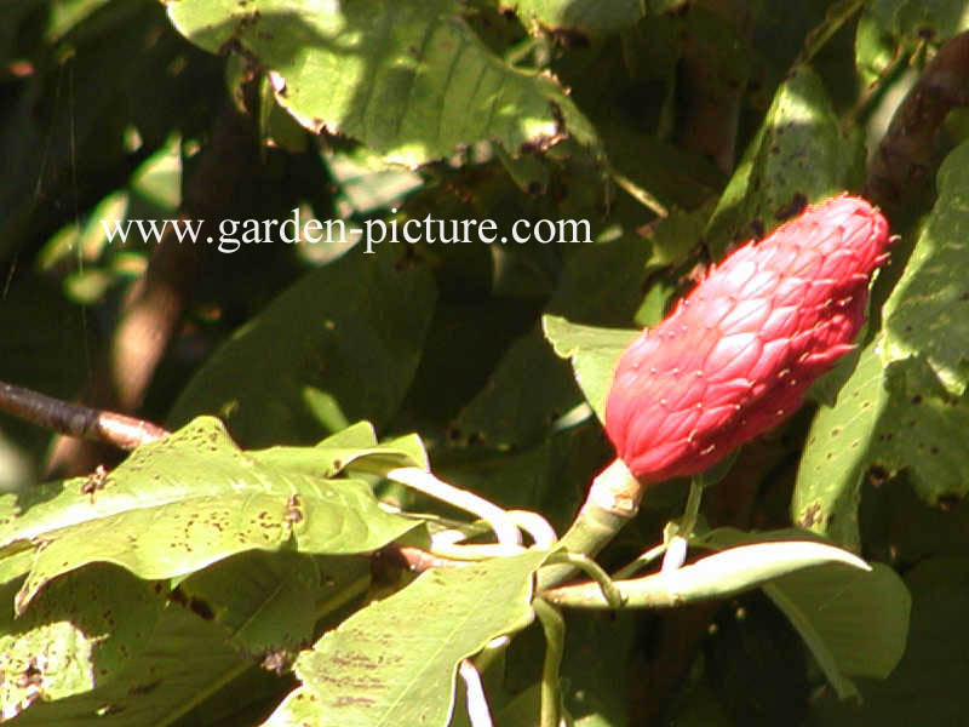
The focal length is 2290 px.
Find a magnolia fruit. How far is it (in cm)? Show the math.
Location: (746, 341)
Endpoints: (623, 459), (879, 215)
Span in the image = √((879 - 623)² + (459 - 215)²) = 354 px
True span ≈ 8.9 cm
Depth = focal length × true span / span in the image = 2290 × 8.9 / 354 = 57.6 cm
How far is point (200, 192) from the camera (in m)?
0.903
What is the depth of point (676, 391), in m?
0.580
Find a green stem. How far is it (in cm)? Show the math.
Location: (597, 519)
Endpoints: (540, 589), (631, 474)
Span in the image = √((631 - 540)² + (589 - 474)²) = 147 px
True span ≈ 3.9 cm
Depth = focal length × true span / span in the image = 2290 × 3.9 / 147 = 60.8 cm
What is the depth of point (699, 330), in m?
0.578
